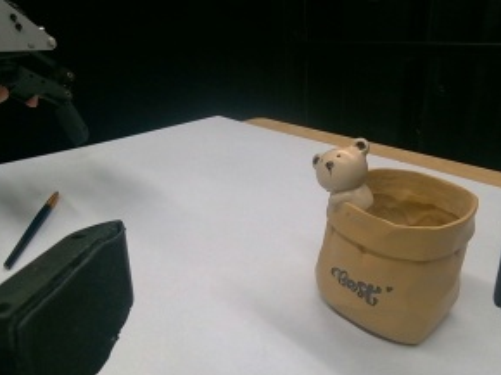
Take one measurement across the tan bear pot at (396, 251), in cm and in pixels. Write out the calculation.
True size ~ 9.7 cm
Edges: (343, 316), (412, 171)
Apparent size = sqrt((412 - 343)**2 + (316 - 171)**2) = 161 px
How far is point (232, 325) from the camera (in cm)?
22.6
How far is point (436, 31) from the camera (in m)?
1.681
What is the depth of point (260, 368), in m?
0.197
